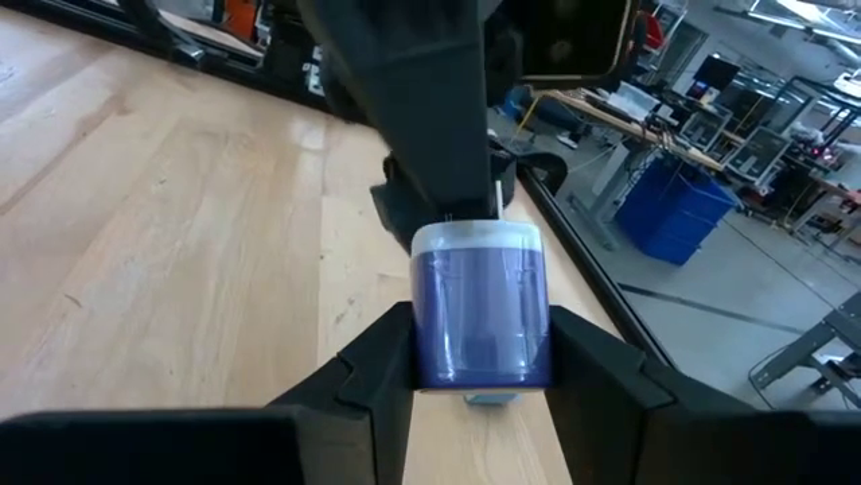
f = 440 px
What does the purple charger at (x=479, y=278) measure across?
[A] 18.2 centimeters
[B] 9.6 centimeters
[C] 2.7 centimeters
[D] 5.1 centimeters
[C]
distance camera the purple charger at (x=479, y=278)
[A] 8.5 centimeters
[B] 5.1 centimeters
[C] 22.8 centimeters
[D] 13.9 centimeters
[A]
